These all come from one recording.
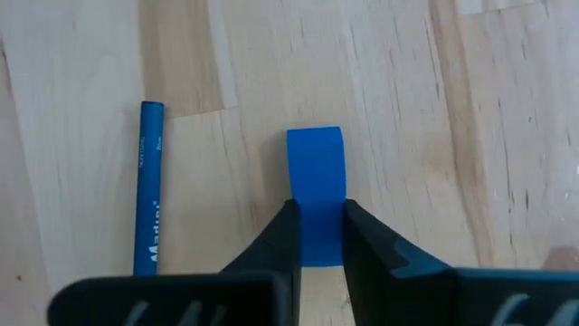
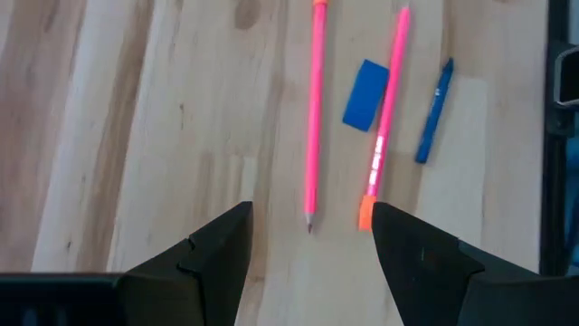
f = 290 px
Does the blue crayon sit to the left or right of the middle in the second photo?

Right.

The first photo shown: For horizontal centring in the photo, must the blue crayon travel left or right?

Right.

